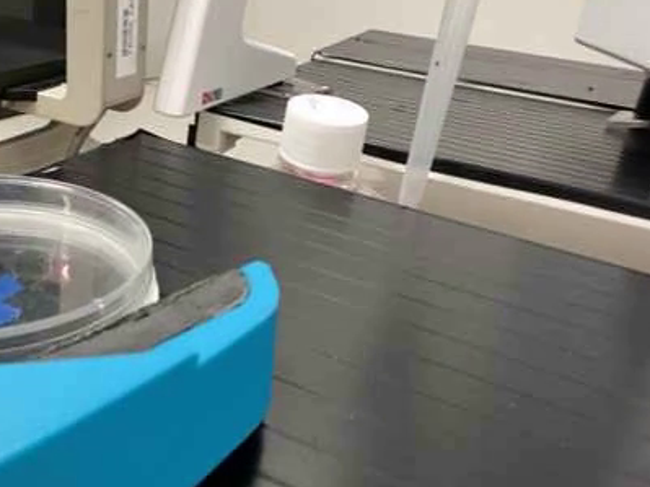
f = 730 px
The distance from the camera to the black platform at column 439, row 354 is twenty-four centimetres.
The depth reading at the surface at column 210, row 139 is forty-four centimetres.
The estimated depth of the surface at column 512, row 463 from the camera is twenty centimetres.
